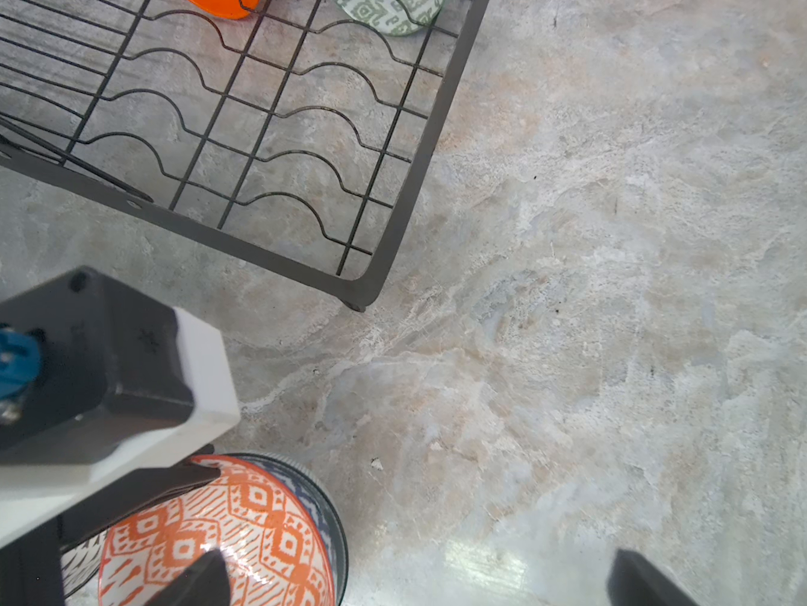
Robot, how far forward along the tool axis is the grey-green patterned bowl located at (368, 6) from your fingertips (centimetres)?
33.4 centimetres forward.
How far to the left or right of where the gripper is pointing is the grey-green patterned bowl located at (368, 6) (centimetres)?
3.6 centimetres left or so.
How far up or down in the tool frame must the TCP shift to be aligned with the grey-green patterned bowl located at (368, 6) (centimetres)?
Go 16.6 centimetres up.
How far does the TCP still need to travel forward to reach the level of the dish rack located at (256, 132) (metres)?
I'd say 0.291 metres.
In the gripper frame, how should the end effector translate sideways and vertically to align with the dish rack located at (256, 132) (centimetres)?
It's 12.5 centimetres left and 8.3 centimetres up.
